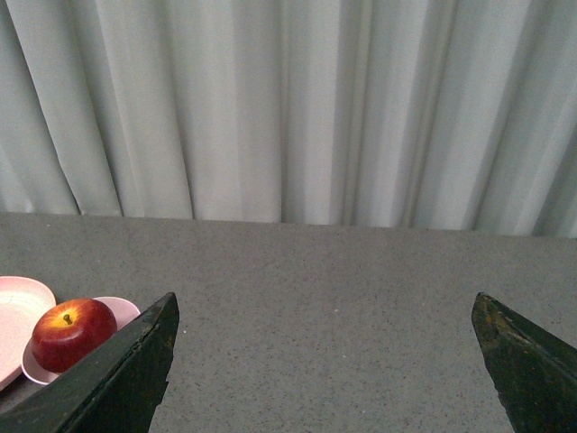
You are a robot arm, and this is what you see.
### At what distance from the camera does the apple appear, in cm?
35.5

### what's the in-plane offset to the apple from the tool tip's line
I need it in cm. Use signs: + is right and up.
-22.4, -20.2

